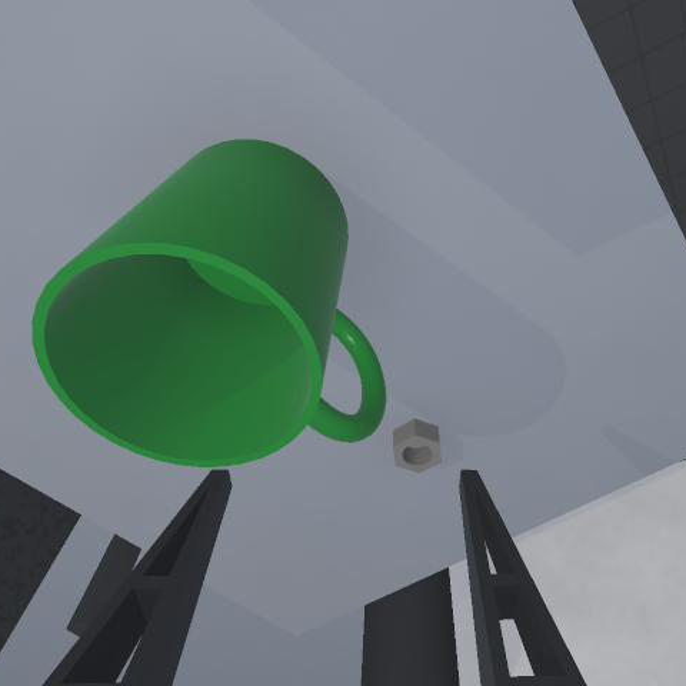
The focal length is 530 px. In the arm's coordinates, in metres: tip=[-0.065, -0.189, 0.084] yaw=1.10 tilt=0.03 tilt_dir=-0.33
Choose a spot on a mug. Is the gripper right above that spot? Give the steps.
Mug: at (203, 327)
Where the gripper would land: (370, 230)
Offset right in the picture ≈ -0.067 m
Offset up in the picture ≈ -0.031 m
Picture right, in the arm's axes = (cos(yaw), sin(yaw)) = (cos(1.10), sin(1.10)) = (0.454, 0.891)
Picture up, in the arm's axes = (-sin(yaw), cos(yaw)) = (-0.891, 0.454)
Move = offset right × picture right + offset up × picture up = -0.067 × (0.454, 0.891) + (-0.031) × (-0.891, 0.454) = (-0.003, -0.074) m
Goal = tip + move = (-0.065, -0.189) + (-0.003, -0.074) = (-0.068, -0.263) m
Distance to move = √((-0.003)² + (-0.074)²) = 0.074 m
Lined up (within 0.02 m)? 0.074 ≥ 0.02, so no
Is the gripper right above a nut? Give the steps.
Nut: at (416, 455)
Where the gripper would land: (370, 230)
Offset right in the picture ≈ 0.024 m
Offset up in the picture ≈ -0.133 m
Picture right, in the arm's axes = (cos(yaw), sin(yaw)) = (cos(1.10), sin(1.10)) = (0.454, 0.891)
Picture up, in the arm's axes = (-sin(yaw), cos(yaw)) = (-0.891, 0.454)
Move = offset right × picture right + offset up × picture up = 0.024 × (0.454, 0.891) + (-0.133) × (-0.891, 0.454) = (0.129, -0.039) m
Goal = tip + move = (-0.065, -0.189) + (0.129, -0.039) = (0.064, -0.228) m
Distance to move = √(0.129² + (-0.039)²) = 0.135 m
Lined up (within 0.02 m)? 0.135 ≥ 0.02, so no
